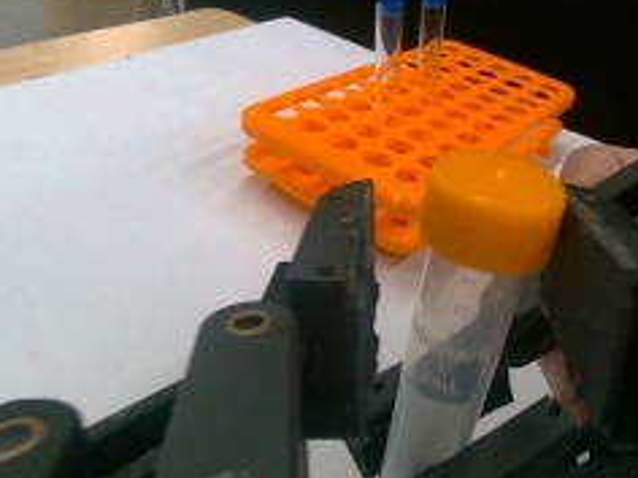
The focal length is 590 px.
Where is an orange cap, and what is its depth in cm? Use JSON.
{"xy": [496, 214], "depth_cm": 8.2}
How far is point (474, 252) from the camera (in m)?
0.09
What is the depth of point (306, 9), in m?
1.39
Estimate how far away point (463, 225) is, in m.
0.08
